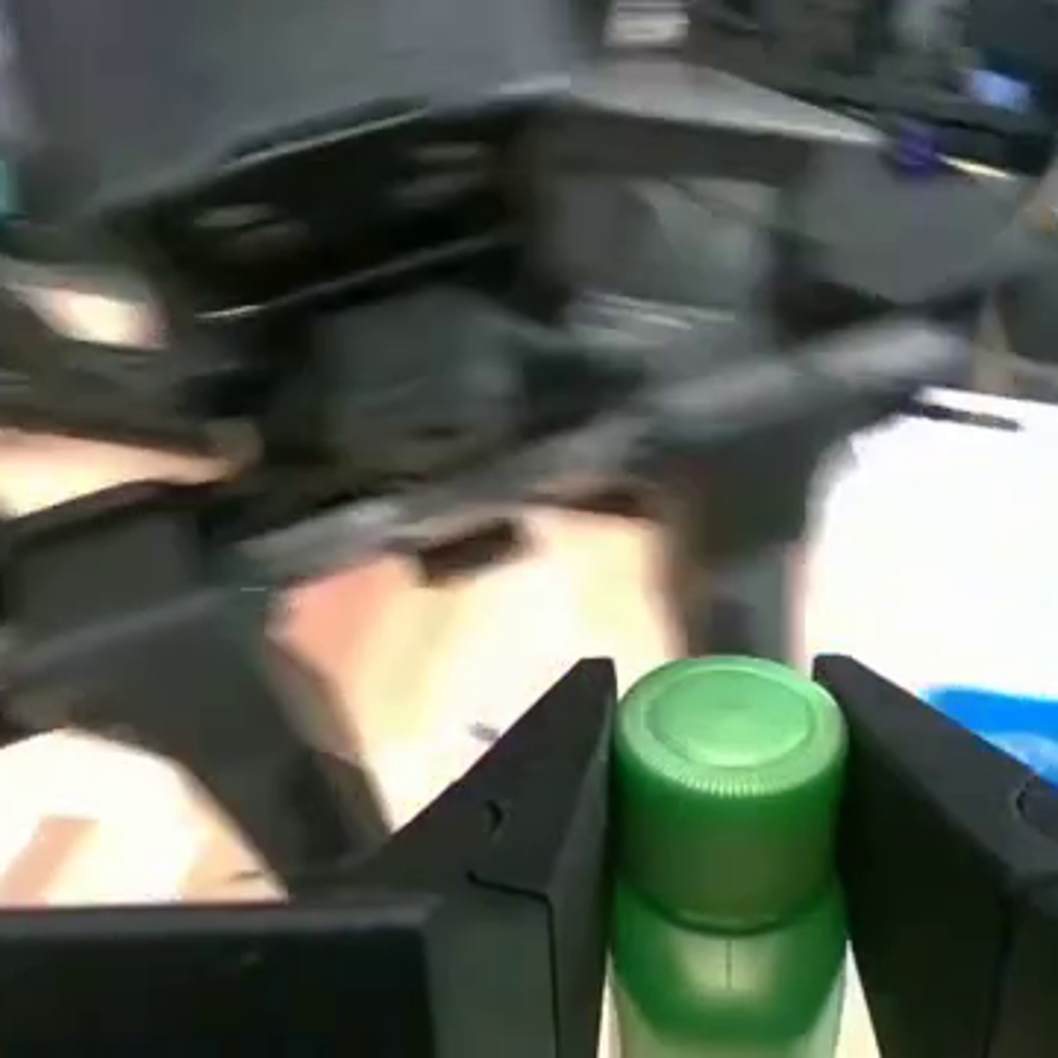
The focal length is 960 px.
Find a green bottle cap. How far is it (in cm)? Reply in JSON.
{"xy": [730, 724], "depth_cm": 8.9}
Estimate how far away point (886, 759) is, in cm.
7.9
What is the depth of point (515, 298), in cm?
13.5
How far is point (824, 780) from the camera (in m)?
0.086
